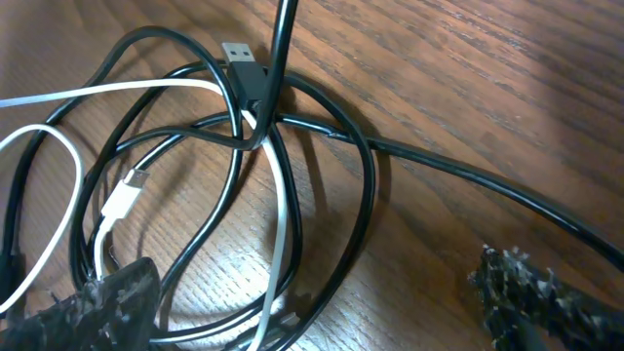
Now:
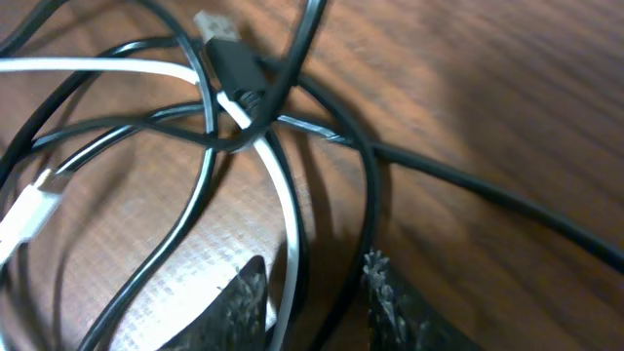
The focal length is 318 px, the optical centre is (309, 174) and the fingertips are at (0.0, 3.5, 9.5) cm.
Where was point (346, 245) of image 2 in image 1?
[345, 222]
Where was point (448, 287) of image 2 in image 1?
[431, 253]
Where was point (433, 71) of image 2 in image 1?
[417, 72]
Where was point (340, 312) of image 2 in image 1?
[342, 275]
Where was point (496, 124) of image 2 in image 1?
[475, 113]
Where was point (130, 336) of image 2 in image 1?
[186, 293]
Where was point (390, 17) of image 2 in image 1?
[380, 27]
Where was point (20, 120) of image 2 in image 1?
[107, 133]
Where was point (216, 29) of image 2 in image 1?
[238, 53]
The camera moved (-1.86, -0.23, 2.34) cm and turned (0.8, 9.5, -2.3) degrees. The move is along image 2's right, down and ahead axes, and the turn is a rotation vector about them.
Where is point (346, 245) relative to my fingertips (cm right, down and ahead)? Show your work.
In image 1: (345, 222)
Lens distortion: small
Corrected for the turn = (345, 222) rotated by (-0.8, -9.5, 2.3) degrees = (290, 227)
Shift in x = 290 - 346 = -56 px
Pixels from centre = 290 - 309 = -19 px
Depth = (focal length * move right - pixels from centre * move ahead) / shift = (318 * (-1.86) - (-19) * 2.34) / (-56) = (-591.48 - (-44.46)) / (-56) = -547.02 / (-56) = 9.8 cm
Right of the camera = (x - centre x) * depth / focal length = (346 - 309) * 9.8 / 318 = 1.1 cm
Down from the camera = (y - centre y) * depth / focal length = (245 - 174) * 9.8 / 318 = 2.2 cm
From the fingertips = (right, down, depth) - fingertips = (1.1, 2.2, 9.8) - (0.0, 3.5, 9.5) = (1.1, -1.3, 0.3) cm
Would closing now pinch that exact spot? maybe
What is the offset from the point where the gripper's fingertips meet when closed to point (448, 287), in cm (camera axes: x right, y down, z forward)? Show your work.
In image 1: (431, 253)
Lens distortion: small
Corrected for the turn = (431, 253) rotated by (-0.8, -9.5, 2.3) degrees = (371, 258)
Shift in x = 371 - 448 = -77 px
Pixels from centre = 371 - 309 = 62 px
Depth = (focal length * move right - pixels from centre * move ahead) / shift = (318 * (-1.86) - 62 * 2.34) / (-77) = (-591.48 - 145.08) / (-77) = -736.56 / (-77) = 9.6 cm
Right of the camera = (x - centre x) * depth / focal length = (448 - 309) * 9.6 / 318 = 4.2 cm
Down from the camera = (y - centre y) * depth / focal length = (287 - 174) * 9.6 / 318 = 3.4 cm
From the fingertips = (right, down, depth) - fingertips = (4.2, 3.4, 9.6) - (0.0, 3.5, 9.5) = (4.2, -0.1, 0.1) cm
Would closing now pinch that exact spot? maybe
